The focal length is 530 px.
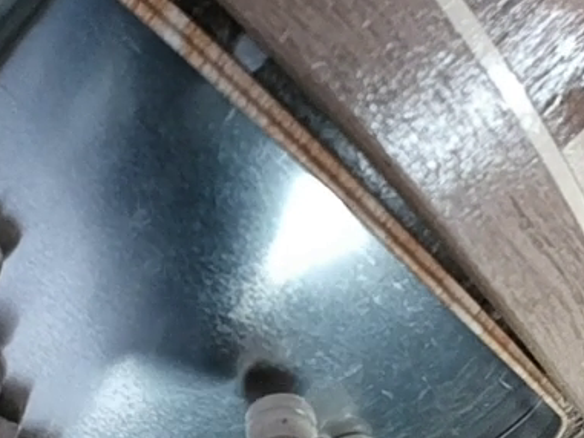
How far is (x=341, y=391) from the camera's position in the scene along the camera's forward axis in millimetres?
120

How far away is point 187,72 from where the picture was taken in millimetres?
83

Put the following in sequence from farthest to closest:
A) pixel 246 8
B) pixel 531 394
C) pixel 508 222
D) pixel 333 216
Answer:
pixel 531 394 → pixel 333 216 → pixel 508 222 → pixel 246 8

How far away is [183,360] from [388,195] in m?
0.057

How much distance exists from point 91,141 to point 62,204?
0.014m

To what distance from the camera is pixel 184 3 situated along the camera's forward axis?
0.263 ft

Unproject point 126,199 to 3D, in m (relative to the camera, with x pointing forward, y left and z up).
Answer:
(0.091, 0.030, 0.003)

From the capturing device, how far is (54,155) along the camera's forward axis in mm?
86

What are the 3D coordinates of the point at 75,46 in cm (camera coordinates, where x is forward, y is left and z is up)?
(7.8, 3.5, 2.8)

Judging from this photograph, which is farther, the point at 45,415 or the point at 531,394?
the point at 531,394

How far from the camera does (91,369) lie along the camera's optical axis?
0.107 metres

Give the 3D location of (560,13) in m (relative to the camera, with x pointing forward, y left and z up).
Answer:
(0.065, -0.039, 0.029)

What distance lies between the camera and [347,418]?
12.5 cm

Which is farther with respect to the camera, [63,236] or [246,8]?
[63,236]

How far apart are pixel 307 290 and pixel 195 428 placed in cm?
4.6

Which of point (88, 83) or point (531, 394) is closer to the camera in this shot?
point (88, 83)

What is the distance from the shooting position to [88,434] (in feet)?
0.378

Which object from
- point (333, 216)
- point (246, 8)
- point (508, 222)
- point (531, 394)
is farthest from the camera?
point (531, 394)

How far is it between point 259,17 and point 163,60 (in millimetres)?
28

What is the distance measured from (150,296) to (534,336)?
75 mm

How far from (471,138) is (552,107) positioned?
1.5 cm

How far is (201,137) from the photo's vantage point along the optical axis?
8.8cm

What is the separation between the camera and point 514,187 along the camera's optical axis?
76 millimetres
